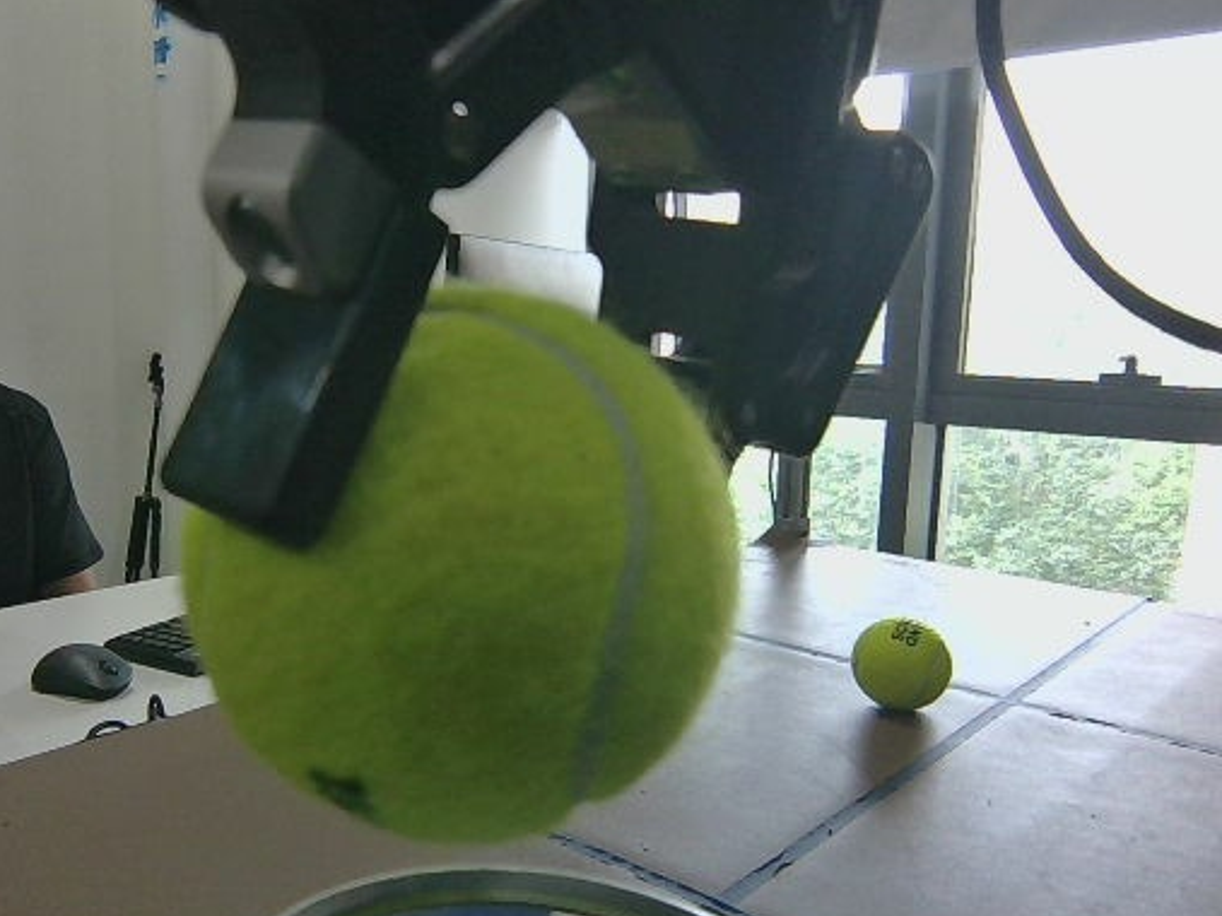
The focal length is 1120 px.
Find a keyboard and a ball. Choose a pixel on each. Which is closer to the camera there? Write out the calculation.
Keyboard: pixel (157, 644), depth ≈ 121.7 cm
Ball: pixel (495, 637), depth ≈ 13.5 cm
Comparison: 13.5 < 121.7
Closer: ball
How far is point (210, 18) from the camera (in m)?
0.12
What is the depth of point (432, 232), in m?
0.13
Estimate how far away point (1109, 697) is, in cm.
83.7
